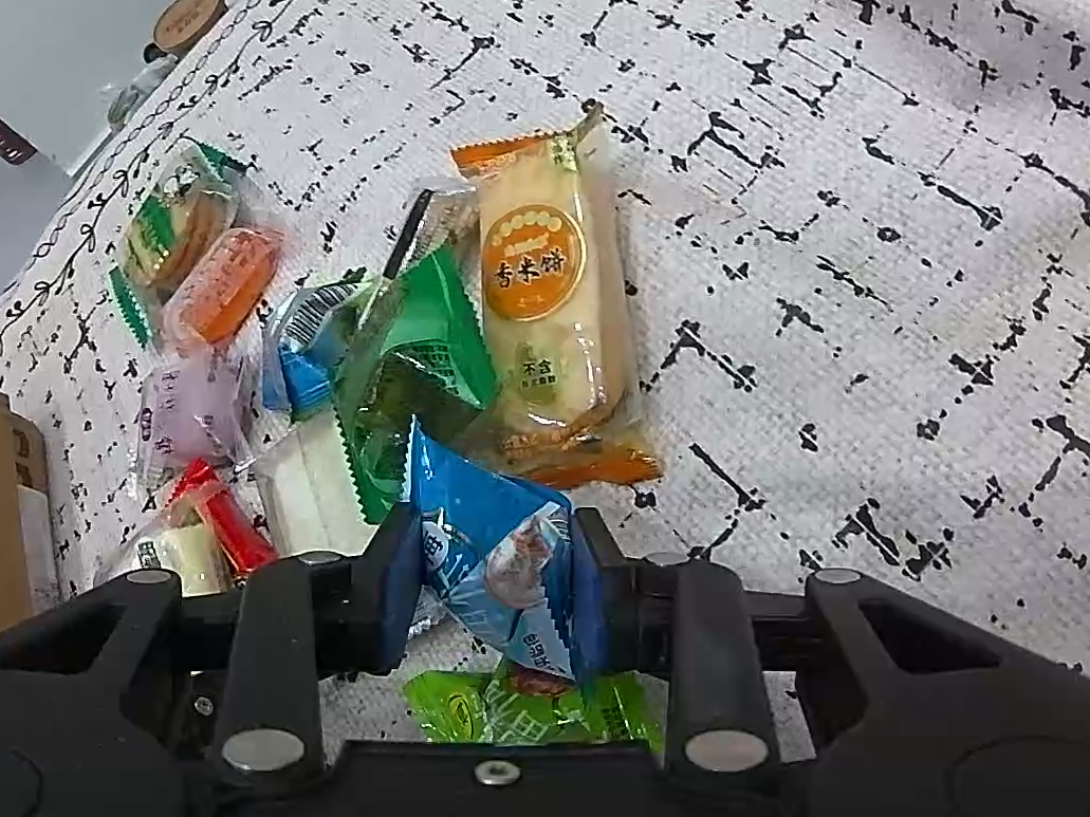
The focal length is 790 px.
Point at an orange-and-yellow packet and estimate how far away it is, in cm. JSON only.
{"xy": [559, 426], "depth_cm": 18.8}
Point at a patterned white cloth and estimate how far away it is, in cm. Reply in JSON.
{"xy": [971, 254], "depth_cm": 17.2}
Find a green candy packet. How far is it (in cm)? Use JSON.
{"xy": [419, 358], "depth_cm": 18.2}
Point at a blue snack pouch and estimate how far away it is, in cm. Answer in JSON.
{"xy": [495, 535], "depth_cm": 13.1}
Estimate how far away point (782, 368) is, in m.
0.18
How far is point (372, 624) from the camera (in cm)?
9.3
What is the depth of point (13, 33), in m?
1.05
